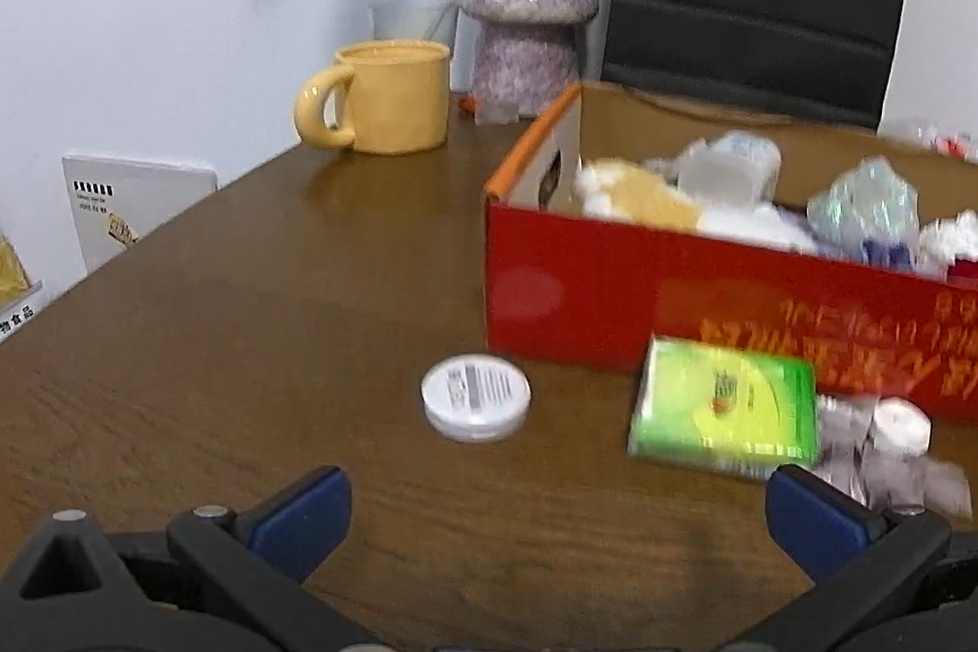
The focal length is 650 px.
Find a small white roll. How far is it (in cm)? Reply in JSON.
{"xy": [901, 429], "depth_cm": 24.0}
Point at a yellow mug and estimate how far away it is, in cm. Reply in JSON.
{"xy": [382, 98], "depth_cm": 46.8}
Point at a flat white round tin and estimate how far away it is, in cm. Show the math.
Location: (475, 396)
Edge pixels: (421, 399), (530, 399)
Apparent span = 530 − 421 = 109 px
Real span ≈ 4.1 cm
Distance = focal length × real span ÷ apparent span = 650 × 4.1 ÷ 109 = 24.4 cm
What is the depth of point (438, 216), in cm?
40.0
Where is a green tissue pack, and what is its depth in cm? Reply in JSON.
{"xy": [727, 408], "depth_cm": 22.6}
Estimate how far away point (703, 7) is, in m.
0.51
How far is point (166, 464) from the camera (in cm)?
20.4
